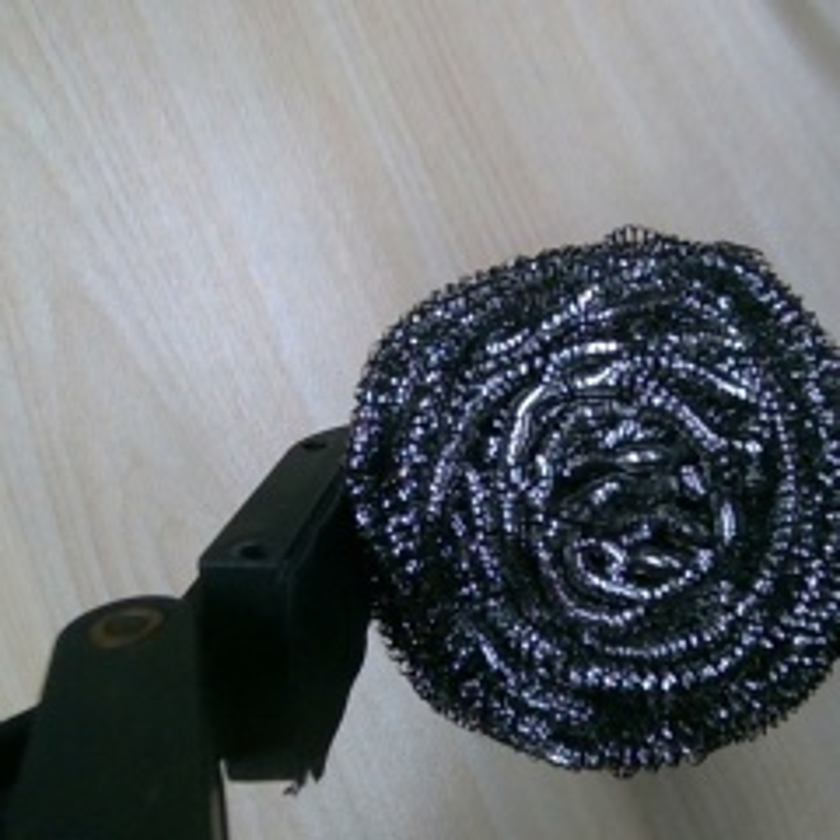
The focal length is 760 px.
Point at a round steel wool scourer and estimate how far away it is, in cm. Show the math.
Location: (614, 453)
Edge pixels: (545, 252), (691, 756)
Apparent size = √((691 - 545)² + (756 - 252)²) = 525 px
Physical size ≈ 4.7 cm
Depth = focal length · physical size / apparent size = 760 · 4.7 / 525 = 6.8 cm
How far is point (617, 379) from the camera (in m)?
0.063
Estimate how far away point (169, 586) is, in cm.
14.9
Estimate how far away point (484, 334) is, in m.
0.066
